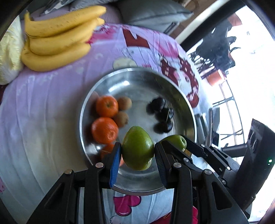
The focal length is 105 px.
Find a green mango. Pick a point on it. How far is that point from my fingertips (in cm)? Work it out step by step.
Where the fingertips would meet: at (136, 145), depth ≈ 13.1 cm
Green mango: at (137, 148), depth ≈ 10.9 cm
Ahead = object depth − fingertip depth = 10.9 − 13.1 = -2.2 cm
Right of the fingertips ≈ 0.1 cm
Down from the fingertips ≈ -0.3 cm
Total distance = √(ahead² + right² + down²) = √((-2.2)² + 0.1² + (-0.3)²) = 2.2 cm
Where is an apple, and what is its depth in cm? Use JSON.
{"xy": [177, 142], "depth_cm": 15.1}
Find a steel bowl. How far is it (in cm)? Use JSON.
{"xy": [137, 73], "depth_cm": 19.9}
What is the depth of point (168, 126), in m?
0.199
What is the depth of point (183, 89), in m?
0.271
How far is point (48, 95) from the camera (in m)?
0.139
